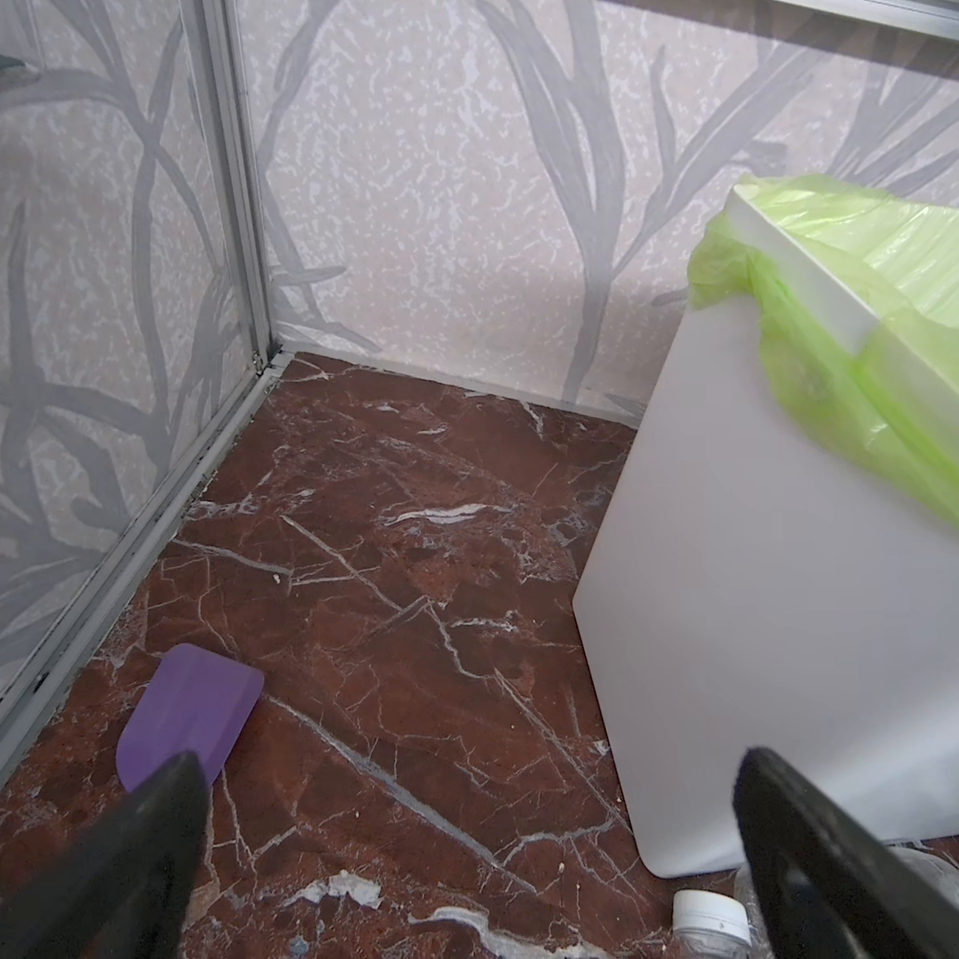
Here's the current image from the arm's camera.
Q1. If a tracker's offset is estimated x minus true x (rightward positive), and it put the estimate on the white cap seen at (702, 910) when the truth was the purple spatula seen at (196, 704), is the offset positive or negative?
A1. Positive.

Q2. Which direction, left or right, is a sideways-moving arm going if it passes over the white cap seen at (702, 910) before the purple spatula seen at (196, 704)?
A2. Left.

